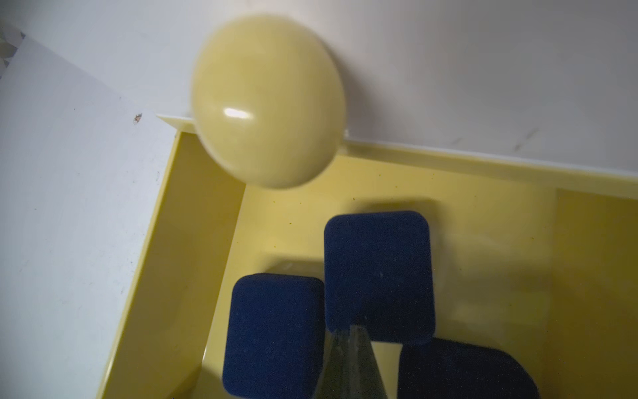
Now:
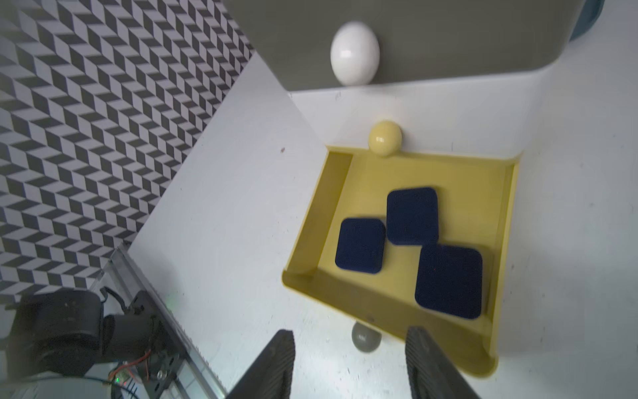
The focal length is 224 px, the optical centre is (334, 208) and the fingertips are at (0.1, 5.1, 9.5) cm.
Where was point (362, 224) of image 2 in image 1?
[275, 293]
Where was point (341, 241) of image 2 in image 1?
[232, 336]
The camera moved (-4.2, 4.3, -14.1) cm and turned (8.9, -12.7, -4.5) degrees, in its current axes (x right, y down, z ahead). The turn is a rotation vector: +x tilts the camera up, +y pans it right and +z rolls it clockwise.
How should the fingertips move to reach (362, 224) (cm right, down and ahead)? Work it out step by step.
Same point in image 1: (275, 293)
Lens distortion: small
Corrected for the turn = (275, 293) rotated by (-8.9, 12.7, 4.5) degrees = (316, 328)
Shift in y = 328 - 224 = 104 px
Pixels from centre = 328 - 208 = 120 px
Depth = (focal length * move down - pixels from centre * move ahead) / shift = (224 * 4.3 - 120 * (-14.1)) / 104 = (963.2 - (-1692)) / 104 = 2655.2 / 104 = 25.5 cm
Right of the camera = (x - centre x) * depth / focal length = (362 - 334) * 25.5 / 224 = 3.2 cm
Down from the camera = (y - centre y) * depth / focal length = (224 - 208) * 25.5 / 224 = 1.8 cm
Offset = (right, down, depth) - fingertips = (3.2, 1.8, 25.5) - (0.1, 5.1, 9.5) = (3.1, -3.3, 16.0) cm
Between the fingers? no
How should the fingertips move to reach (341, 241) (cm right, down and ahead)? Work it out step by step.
Same point in image 1: (232, 336)
Lens distortion: small
Corrected for the turn = (232, 336) rotated by (-8.9, 12.7, 4.5) degrees = (269, 367)
Shift in y = 367 - 241 = 126 px
Pixels from centre = 367 - 208 = 159 px
Depth = (focal length * move down - pixels from centre * move ahead) / shift = (224 * 4.3 - 159 * (-14.1)) / 126 = (963.2 - (-2241.9)) / 126 = 3205.1 / 126 = 25.4 cm
Right of the camera: about 0.8 cm
Down from the camera: about 3.5 cm
Offset = (right, down, depth) - fingertips = (0.8, 3.5, 25.4) - (0.1, 5.1, 9.5) = (0.7, -1.6, 15.9) cm
Between the fingers? no
